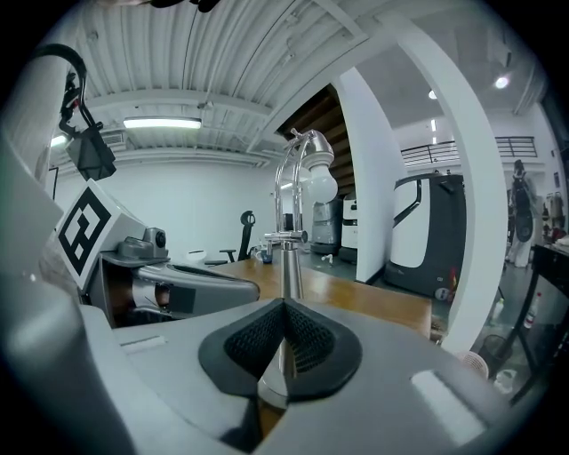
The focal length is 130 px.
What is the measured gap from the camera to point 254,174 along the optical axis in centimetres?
325.1

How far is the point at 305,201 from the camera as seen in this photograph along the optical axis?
4014 millimetres

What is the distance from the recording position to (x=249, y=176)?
3.174 metres

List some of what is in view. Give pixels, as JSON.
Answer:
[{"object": "bulb", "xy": [319, 187]}]

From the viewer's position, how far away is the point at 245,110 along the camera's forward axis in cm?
150.9

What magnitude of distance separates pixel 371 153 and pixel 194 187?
315.6 centimetres

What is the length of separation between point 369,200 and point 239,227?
8.853 ft

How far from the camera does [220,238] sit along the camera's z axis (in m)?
2.812

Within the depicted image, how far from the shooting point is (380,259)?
1282 mm

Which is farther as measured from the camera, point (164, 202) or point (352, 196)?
point (164, 202)

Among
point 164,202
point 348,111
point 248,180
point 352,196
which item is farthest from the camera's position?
point 248,180

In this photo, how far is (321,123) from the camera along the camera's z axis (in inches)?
68.82

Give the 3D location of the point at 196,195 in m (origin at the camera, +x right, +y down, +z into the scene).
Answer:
(-1.917, -0.718, 2.519)

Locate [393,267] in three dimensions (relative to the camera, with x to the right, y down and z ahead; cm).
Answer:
(102.4, 36.7, 105.2)

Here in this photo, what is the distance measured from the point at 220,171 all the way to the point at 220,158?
0.950 ft

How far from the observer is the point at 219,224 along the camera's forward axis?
279.8cm

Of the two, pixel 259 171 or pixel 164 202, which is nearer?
pixel 164 202

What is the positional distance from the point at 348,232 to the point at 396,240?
2.782ft
